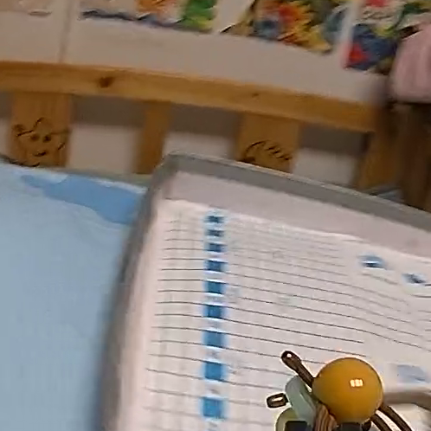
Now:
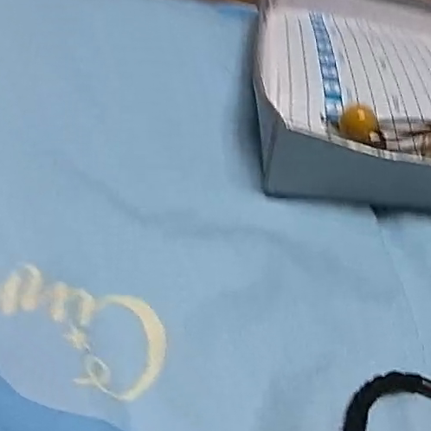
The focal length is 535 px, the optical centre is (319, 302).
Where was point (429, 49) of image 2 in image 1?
[343, 259]
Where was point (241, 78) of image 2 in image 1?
[100, 345]
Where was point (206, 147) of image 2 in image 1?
out of view
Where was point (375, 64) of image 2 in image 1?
[272, 302]
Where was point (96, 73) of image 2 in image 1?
out of view
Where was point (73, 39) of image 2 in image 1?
out of view
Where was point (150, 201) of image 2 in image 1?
out of view
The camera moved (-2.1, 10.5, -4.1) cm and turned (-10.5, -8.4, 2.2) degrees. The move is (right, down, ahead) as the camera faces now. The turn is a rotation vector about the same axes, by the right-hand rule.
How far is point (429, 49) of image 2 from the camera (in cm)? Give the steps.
Same point in image 1: (343, 259)
Lens distortion: too large to triangulate
Depth: about 37.4 cm
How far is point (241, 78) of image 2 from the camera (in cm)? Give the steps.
Same point in image 1: (100, 345)
Lens distortion: too large to triangulate
Depth: about 27.9 cm
